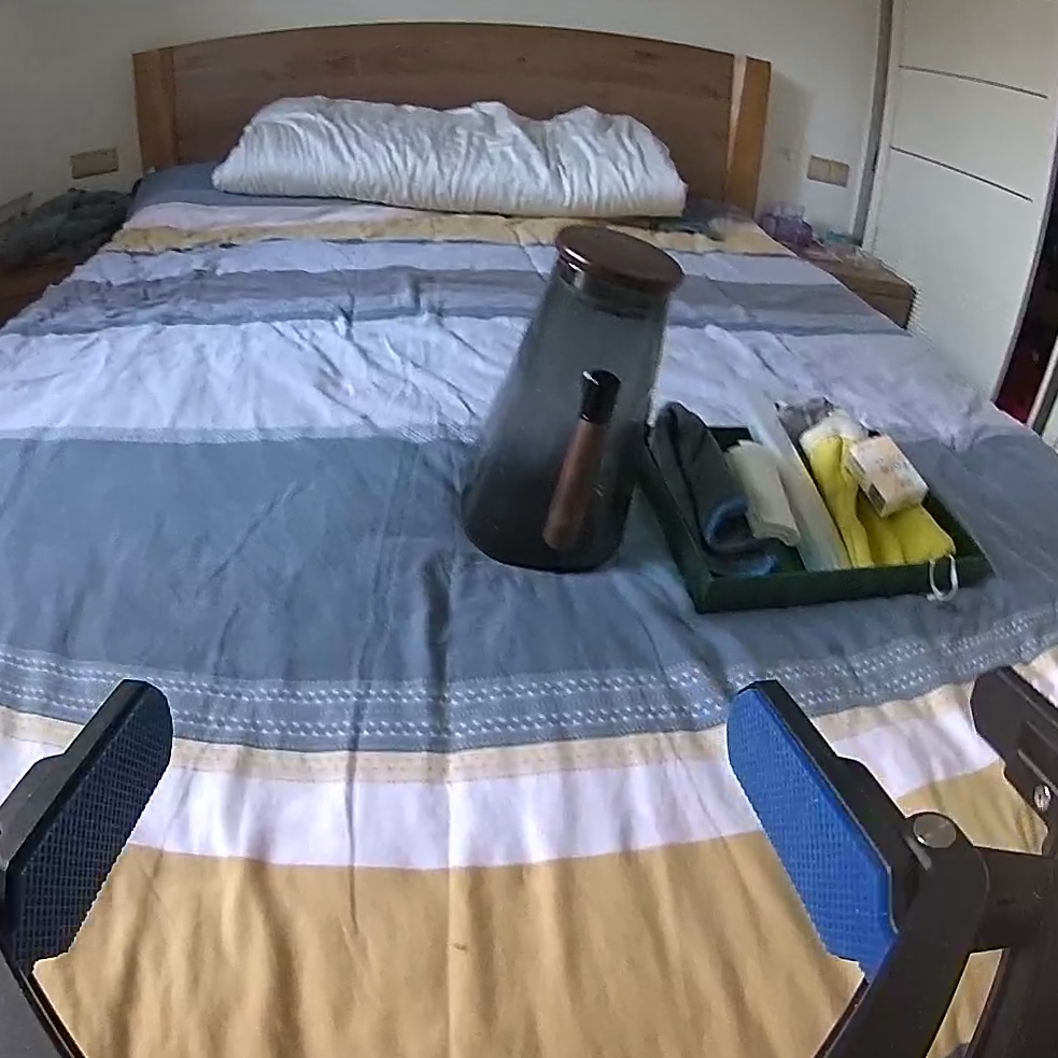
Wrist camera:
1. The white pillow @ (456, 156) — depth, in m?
The camera is 1.331 metres from the white pillow @ (456, 156).
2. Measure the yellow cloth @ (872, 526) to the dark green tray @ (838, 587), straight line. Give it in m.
It's about 0.095 metres.
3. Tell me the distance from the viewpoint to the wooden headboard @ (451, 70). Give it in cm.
Estimated at 155.9 centimetres.
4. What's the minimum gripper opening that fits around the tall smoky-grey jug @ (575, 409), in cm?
Probably around 10.3 centimetres.
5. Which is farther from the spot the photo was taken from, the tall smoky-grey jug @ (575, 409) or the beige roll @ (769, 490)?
The beige roll is more distant.
